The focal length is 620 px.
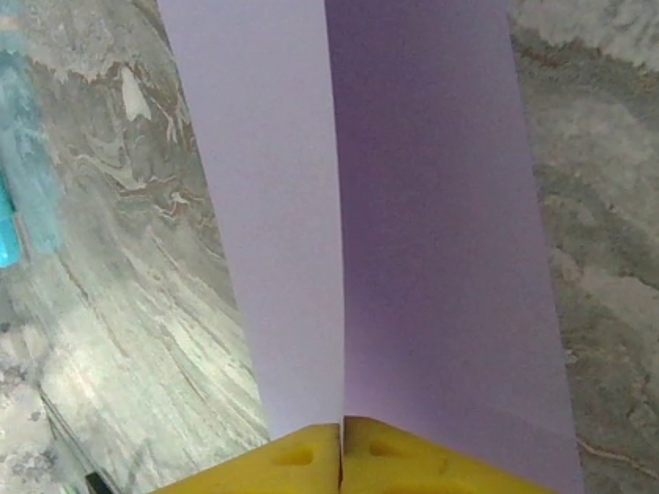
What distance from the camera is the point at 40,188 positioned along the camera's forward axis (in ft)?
1.186

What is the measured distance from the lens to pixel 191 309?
21.9 centimetres

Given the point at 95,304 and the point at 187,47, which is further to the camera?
the point at 95,304

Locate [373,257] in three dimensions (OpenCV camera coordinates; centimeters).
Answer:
(0.8, 0.2, 11.1)

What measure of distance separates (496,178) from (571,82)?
0.017 m

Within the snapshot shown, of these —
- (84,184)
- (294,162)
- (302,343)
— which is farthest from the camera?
(84,184)

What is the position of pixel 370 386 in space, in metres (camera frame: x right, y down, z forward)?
(0.008, 0.028, 0.125)

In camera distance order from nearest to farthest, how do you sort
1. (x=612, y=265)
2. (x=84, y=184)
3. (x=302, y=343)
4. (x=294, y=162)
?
(x=612, y=265), (x=294, y=162), (x=302, y=343), (x=84, y=184)

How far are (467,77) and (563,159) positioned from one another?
18 millimetres

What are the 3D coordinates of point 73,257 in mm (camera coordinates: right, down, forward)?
(-145, 6, 349)

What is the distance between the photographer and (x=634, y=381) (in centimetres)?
8.4

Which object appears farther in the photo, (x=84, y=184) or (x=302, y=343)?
(x=84, y=184)

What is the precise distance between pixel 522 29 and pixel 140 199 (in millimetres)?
173

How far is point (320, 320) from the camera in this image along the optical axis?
0.451 feet

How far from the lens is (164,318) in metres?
0.248

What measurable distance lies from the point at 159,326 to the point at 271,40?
6.51 inches

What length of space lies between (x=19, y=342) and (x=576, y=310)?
74.7 cm

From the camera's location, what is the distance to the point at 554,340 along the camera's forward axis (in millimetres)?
93

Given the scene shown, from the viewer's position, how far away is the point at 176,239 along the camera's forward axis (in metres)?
0.208

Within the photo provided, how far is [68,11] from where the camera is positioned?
223 millimetres

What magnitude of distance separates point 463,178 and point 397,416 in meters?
0.053

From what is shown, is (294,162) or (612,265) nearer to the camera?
(612,265)

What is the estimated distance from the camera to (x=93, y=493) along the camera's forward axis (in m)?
0.547
